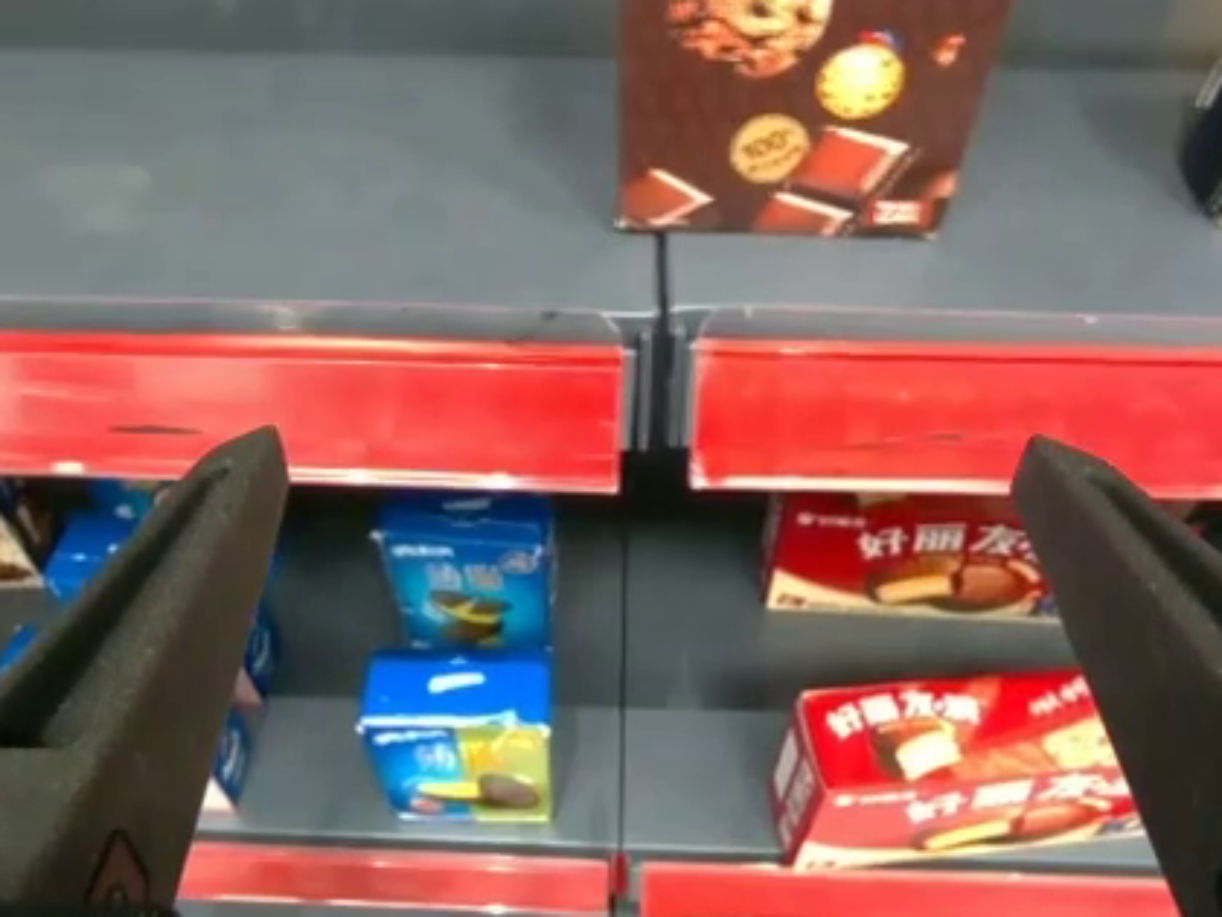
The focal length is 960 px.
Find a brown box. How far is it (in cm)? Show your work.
Pixel: (804, 71)
Opposite edges: (621, 101), (979, 101)
Apparent size = 979 - 621 = 358 px
True size ≈ 8.4 cm
Distance from the camera = focal length × true size / apparent size = 960 × 8.4 / 358 = 22.5 cm
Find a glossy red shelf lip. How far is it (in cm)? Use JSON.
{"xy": [461, 414], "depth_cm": 24.2}
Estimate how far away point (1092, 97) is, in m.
0.297
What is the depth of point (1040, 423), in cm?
23.9
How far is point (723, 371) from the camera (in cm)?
23.3
